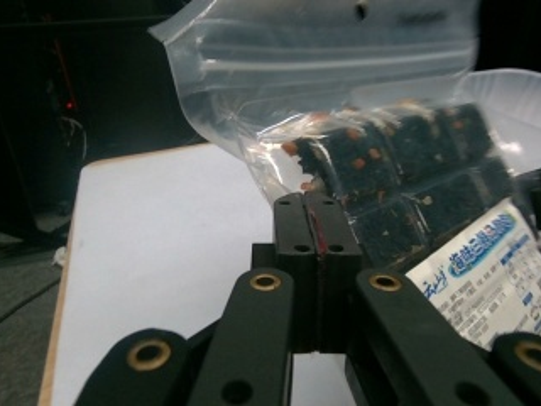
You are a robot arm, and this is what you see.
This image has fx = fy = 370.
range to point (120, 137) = 179 centimetres
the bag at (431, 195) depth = 16 centimetres
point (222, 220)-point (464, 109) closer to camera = point (464, 109)
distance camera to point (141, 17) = 97 centimetres
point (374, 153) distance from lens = 16 centimetres
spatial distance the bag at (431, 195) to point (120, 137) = 185 centimetres
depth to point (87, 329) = 25 centimetres
